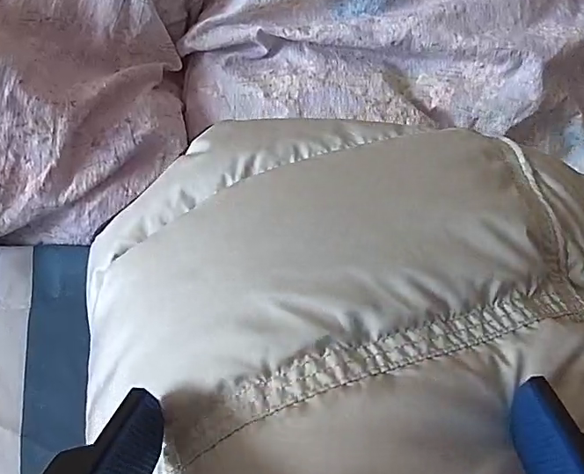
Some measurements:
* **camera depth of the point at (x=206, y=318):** 0.135 meters
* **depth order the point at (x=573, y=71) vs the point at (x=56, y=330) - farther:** the point at (x=573, y=71)
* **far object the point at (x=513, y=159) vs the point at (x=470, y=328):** the point at (x=513, y=159)
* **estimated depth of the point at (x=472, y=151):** 0.162 meters
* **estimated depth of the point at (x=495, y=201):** 0.146 meters
